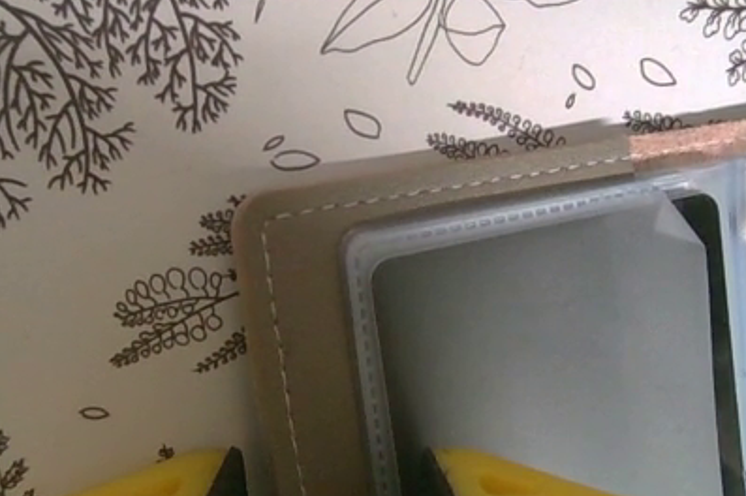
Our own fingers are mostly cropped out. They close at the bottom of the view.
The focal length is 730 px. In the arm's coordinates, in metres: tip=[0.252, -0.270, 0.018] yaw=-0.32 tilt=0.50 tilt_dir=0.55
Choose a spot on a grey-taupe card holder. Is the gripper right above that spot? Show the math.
Grey-taupe card holder: at (660, 320)
Where the gripper would land: (331, 480)
Error right in the picture: about 0.050 m
Error up in the picture: about 0.017 m
Picture right, in the arm's axes = (cos(yaw), sin(yaw)) = (cos(-0.32), sin(-0.32)) = (0.949, -0.315)
Picture up, in the arm's axes = (-sin(yaw), cos(yaw)) = (0.315, 0.949)
Move = error right * picture right + error up * picture up = 0.050 * (0.949, -0.315) + 0.017 * (0.315, 0.949) = (0.053, 0.000) m
Target = tip + move = (0.252, -0.270) + (0.053, 0.000) = (0.305, -0.270) m
Length of the move = sqrt(0.053^2 + 0.000^2) = 0.053 m
Lined up (within 0.02 m)? 0.053 >= 0.02, so no
